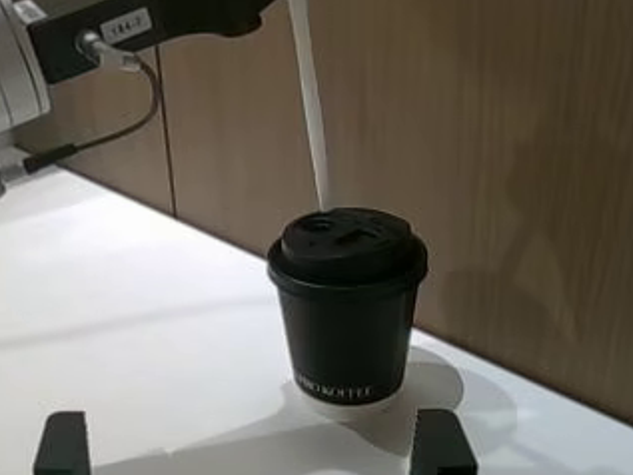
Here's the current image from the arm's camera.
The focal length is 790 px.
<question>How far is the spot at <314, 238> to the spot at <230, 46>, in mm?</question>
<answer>Roughly 227 mm</answer>
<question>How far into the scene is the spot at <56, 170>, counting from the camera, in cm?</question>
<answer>Roughly 87.0 cm</answer>
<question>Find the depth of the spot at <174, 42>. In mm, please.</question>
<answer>Roughly 658 mm</answer>
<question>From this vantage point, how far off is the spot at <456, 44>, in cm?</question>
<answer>Roughly 46.2 cm</answer>
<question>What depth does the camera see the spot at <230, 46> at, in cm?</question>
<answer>Roughly 60.7 cm</answer>
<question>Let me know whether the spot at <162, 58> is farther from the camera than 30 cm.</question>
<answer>Yes</answer>
